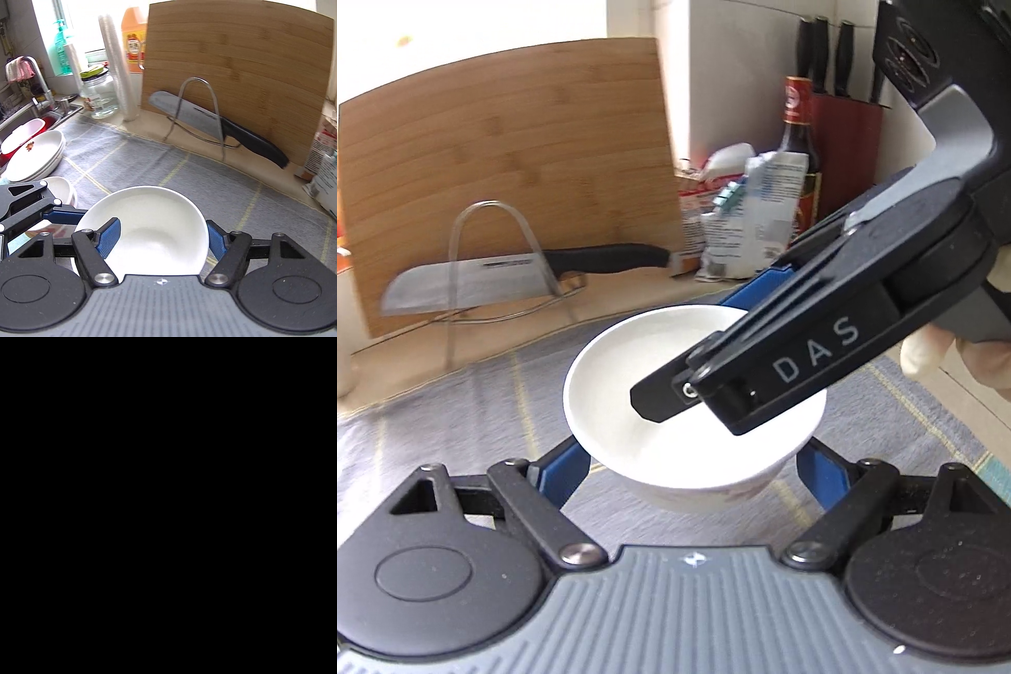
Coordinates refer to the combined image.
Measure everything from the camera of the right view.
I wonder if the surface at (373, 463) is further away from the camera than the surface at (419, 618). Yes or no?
Yes
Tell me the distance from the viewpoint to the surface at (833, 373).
The surface at (833, 373) has a depth from the camera of 3.2 inches.
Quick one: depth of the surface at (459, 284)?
The surface at (459, 284) lies at roughly 12.7 inches from the camera.
